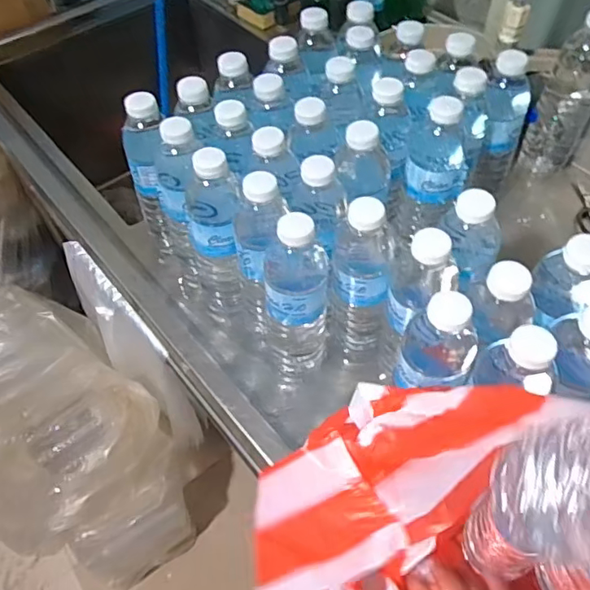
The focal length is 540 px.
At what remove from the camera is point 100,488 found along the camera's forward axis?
102.7 centimetres

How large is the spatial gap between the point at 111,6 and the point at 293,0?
392 mm

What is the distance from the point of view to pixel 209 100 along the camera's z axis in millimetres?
595

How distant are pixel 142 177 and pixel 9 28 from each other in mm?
764

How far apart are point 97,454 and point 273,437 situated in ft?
2.047

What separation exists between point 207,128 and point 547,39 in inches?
21.73

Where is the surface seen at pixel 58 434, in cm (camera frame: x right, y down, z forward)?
(-55.1, 32.6, 126.7)

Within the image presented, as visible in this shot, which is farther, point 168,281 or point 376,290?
point 168,281

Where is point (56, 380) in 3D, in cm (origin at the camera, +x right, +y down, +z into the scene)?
(-53.3, 19.1, 121.7)

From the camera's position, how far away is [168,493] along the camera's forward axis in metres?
1.084

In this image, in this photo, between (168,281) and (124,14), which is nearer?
(168,281)

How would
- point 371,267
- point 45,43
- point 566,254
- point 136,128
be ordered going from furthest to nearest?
1. point 45,43
2. point 136,128
3. point 371,267
4. point 566,254

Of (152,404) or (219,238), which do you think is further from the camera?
(152,404)

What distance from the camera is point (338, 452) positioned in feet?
0.957

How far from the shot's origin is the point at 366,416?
0.329m

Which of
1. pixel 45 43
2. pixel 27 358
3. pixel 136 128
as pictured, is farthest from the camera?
pixel 27 358

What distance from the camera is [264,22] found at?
3.353 ft

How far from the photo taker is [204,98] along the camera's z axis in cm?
59.1

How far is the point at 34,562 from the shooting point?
130.5cm

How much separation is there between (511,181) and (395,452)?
0.596 meters

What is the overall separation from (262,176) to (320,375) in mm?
244

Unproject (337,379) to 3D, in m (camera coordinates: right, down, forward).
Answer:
(0.049, 0.098, 0.631)

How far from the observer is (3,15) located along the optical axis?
1.094m
